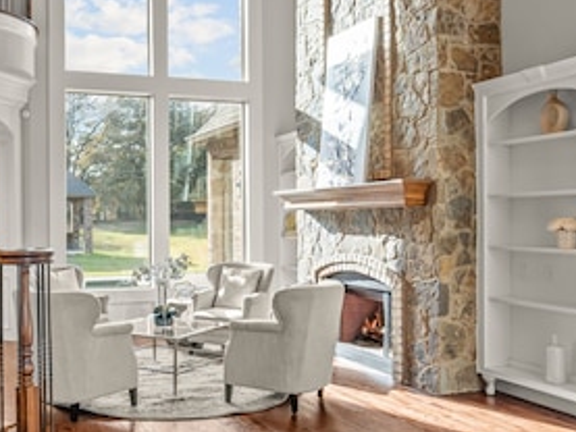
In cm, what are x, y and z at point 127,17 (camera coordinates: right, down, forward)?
(-194, -239, 883)

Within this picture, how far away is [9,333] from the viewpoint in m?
7.84

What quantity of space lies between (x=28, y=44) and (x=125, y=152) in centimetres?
182

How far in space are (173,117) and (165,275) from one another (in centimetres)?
322

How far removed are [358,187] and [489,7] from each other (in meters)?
1.67

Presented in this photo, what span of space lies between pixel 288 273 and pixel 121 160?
2482mm

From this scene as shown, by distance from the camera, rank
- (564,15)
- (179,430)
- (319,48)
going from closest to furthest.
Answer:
(179,430) < (564,15) < (319,48)

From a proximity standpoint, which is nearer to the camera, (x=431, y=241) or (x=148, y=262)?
(x=431, y=241)

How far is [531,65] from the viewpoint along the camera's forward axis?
5.70m

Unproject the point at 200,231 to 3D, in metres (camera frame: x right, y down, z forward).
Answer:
(-1.11, 0.20, 9.23)

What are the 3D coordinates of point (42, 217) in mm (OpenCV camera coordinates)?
(-2747, 9, 8020)

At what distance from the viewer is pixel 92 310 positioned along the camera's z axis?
4.71 m

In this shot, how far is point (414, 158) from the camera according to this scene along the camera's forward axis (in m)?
6.09

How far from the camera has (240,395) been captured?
5468 millimetres

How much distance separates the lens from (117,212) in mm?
8662

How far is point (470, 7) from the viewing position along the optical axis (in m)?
5.93

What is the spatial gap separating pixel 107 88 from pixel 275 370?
4.79 metres

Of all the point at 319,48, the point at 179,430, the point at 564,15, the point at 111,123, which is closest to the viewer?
the point at 179,430

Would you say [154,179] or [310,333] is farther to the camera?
[154,179]

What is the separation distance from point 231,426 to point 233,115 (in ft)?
18.0

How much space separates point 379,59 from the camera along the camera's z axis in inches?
254

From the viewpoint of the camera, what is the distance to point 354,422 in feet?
16.0

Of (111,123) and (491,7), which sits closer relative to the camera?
(491,7)
